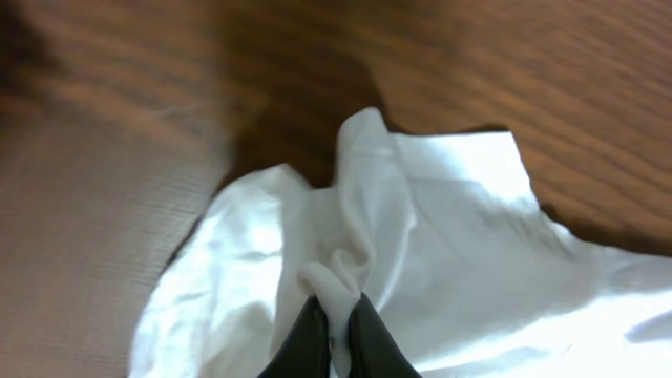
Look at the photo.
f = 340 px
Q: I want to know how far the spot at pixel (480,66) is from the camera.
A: Depth: 16.1 centimetres.
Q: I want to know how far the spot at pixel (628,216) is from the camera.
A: Depth: 20.4 centimetres.
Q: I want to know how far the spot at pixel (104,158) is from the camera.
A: Depth: 13.8 centimetres.
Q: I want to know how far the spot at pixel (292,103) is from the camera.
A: Depth: 14.8 centimetres.
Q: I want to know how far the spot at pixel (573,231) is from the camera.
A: Depth: 19.8 centimetres.
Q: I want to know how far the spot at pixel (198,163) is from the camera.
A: Depth: 14.6 centimetres.
